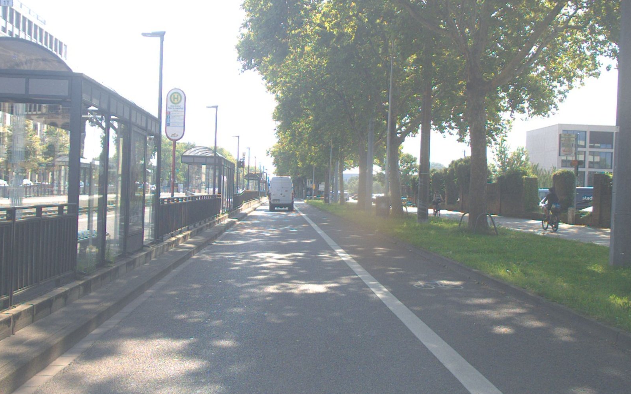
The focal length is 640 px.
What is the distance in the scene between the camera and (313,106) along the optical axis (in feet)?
132

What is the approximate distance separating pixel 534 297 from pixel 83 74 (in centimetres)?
672

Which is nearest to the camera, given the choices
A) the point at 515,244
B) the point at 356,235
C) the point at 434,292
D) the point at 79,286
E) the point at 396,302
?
the point at 79,286

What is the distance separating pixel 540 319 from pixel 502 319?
1.57 feet

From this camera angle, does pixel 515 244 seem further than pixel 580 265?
Yes

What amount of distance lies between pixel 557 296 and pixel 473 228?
44.2 feet

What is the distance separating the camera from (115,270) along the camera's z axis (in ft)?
31.4

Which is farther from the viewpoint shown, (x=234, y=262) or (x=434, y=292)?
(x=234, y=262)

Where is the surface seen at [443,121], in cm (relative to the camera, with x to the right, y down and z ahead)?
(938, -531, 4725)

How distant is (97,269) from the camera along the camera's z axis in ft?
29.7

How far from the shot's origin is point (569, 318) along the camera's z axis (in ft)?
25.6

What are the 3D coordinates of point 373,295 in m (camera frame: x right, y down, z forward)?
(0.85, 1.37, 9.39)

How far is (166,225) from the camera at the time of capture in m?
14.6

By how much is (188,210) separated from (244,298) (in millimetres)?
9765

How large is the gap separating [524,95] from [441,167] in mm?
33286

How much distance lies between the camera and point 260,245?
1732 cm

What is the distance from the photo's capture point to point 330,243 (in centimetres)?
1835

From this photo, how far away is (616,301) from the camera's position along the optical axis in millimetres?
8126

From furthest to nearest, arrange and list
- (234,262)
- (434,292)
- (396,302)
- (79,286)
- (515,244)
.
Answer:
(515,244), (234,262), (434,292), (396,302), (79,286)

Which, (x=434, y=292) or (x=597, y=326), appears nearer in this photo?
(x=597, y=326)

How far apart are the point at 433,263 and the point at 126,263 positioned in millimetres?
6459

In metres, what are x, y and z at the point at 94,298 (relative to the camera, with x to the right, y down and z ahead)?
(-2.77, 1.22, 7.92)

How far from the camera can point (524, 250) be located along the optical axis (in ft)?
49.4
